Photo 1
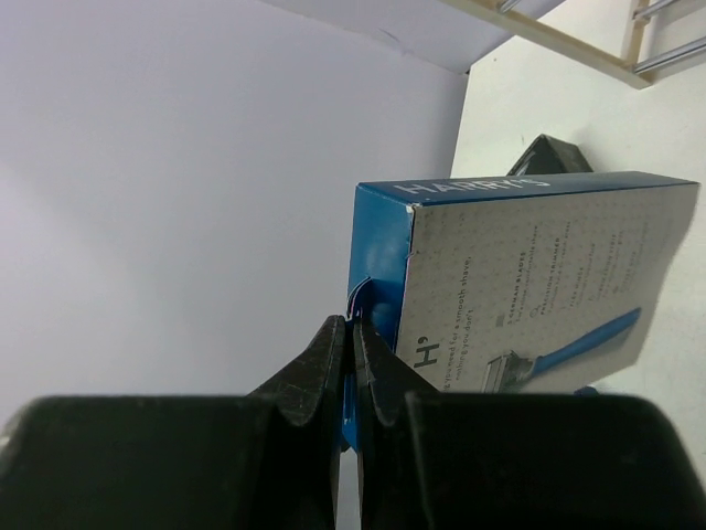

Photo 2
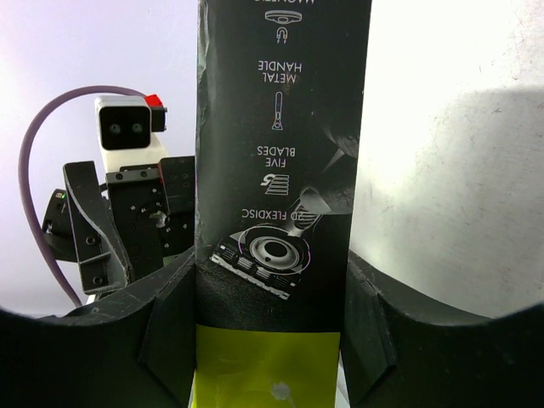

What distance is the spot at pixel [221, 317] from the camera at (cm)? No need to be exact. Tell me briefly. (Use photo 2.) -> Approximately 11cm.
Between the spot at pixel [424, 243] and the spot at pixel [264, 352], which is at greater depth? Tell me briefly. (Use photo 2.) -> Looks like the spot at pixel [424, 243].
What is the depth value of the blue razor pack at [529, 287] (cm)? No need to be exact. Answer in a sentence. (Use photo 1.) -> The blue razor pack at [529, 287] sits about 16cm away.
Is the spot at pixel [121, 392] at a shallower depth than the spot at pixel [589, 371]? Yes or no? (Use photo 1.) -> No.
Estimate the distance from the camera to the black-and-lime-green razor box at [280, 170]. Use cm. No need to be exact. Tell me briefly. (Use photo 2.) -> Depth: 11cm.
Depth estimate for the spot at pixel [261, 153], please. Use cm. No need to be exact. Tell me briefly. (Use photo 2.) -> Looks like 11cm.
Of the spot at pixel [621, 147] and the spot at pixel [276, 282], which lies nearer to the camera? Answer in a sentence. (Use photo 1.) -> I'd say the spot at pixel [621, 147].
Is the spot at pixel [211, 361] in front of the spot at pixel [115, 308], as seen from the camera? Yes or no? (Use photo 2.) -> No.
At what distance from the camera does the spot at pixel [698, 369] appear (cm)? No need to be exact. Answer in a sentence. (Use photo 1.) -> That's 34cm.
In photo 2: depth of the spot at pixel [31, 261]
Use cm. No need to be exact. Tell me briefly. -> Estimated at 64cm.
